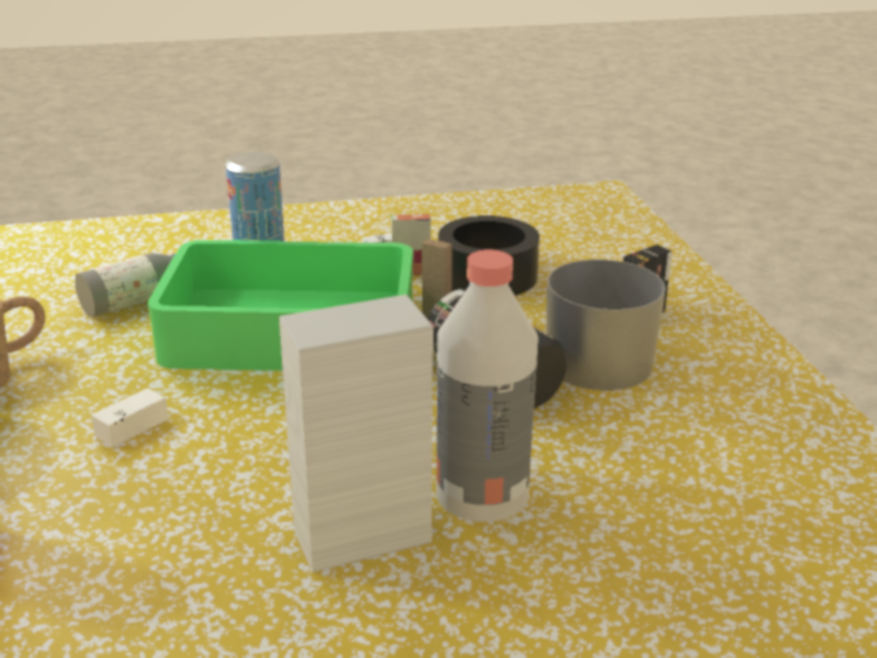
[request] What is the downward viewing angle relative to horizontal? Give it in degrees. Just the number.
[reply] 28
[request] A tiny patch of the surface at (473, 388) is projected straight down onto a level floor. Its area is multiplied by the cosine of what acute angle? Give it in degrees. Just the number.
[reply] 90
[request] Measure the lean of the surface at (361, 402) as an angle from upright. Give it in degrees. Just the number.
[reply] 0
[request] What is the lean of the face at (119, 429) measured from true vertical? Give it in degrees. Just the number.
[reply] 1
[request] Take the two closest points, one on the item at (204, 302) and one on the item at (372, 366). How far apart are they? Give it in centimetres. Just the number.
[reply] 19.3
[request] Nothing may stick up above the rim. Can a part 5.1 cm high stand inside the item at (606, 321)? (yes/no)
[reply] yes
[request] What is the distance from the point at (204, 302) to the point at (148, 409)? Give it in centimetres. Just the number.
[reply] 21.3
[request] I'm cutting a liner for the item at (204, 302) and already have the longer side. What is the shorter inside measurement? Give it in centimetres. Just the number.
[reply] 13.7
